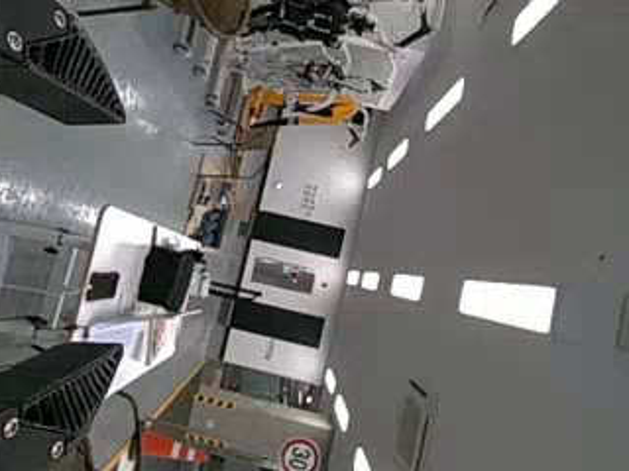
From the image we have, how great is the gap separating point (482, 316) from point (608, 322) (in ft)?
3.93

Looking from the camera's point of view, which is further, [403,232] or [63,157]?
[403,232]

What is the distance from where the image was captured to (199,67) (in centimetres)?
358.2

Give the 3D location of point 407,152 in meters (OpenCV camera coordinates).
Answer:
(1.399, -1.277, 6.627)

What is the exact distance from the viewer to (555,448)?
7.327 ft

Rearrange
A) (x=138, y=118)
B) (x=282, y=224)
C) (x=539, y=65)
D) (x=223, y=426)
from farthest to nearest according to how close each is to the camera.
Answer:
(x=282, y=224)
(x=223, y=426)
(x=539, y=65)
(x=138, y=118)

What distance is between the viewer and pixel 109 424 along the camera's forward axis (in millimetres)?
3542

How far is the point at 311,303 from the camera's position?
9136 mm

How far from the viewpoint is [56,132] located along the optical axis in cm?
188.5

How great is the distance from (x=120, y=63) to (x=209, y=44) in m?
1.53

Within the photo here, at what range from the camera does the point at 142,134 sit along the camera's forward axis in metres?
2.83

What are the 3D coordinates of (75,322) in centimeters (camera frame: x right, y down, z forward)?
(-60.2, 22.1, 101.8)

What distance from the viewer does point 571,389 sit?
2.23 metres

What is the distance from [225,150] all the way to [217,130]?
455mm

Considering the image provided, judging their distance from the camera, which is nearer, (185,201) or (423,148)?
(185,201)

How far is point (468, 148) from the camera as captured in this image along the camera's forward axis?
432.1 cm

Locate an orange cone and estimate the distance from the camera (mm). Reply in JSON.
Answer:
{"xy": [173, 448], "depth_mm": 4464}

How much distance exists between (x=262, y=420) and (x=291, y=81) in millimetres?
5754
